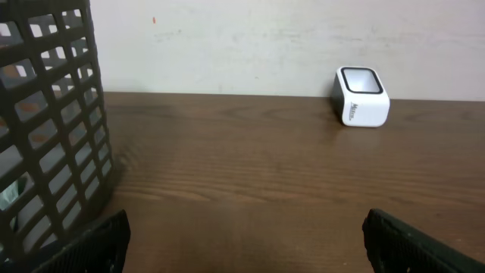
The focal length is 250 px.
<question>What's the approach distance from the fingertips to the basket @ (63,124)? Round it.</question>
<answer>12 centimeters</answer>
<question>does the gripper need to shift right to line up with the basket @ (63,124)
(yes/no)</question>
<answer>no</answer>
